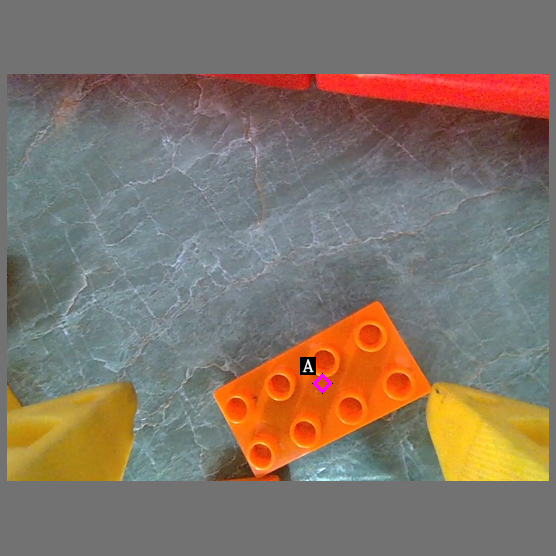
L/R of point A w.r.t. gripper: right
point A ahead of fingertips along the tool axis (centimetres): 1
